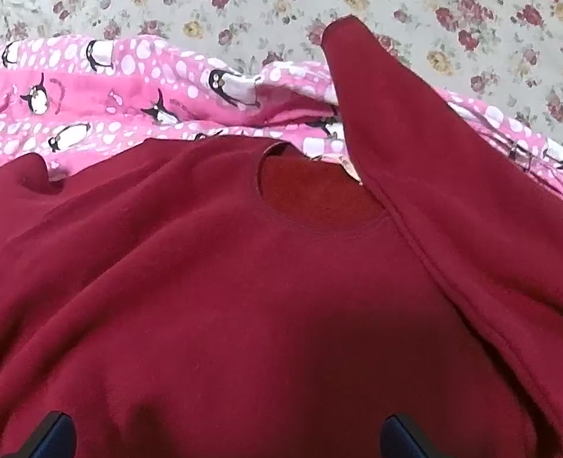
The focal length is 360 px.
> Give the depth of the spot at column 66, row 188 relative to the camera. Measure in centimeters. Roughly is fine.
26 cm
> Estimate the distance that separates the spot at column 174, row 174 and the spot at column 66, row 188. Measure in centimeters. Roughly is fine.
10 cm
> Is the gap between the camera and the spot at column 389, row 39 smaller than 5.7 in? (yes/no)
No
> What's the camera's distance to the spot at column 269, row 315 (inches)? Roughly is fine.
7 in
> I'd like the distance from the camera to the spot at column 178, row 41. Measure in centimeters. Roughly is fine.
37 cm
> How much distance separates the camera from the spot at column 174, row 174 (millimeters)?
245 mm
